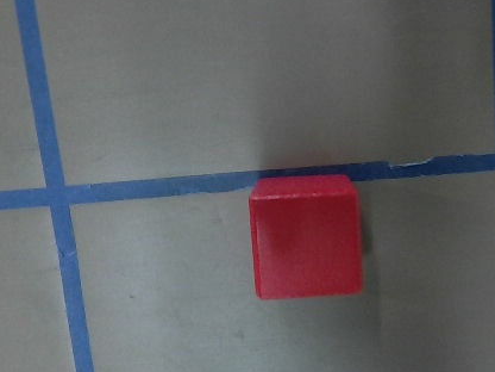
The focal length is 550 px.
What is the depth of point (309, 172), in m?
0.291
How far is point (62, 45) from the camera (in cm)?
27.6
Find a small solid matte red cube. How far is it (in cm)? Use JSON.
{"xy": [306, 217], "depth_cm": 24.5}
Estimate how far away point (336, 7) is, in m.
0.276
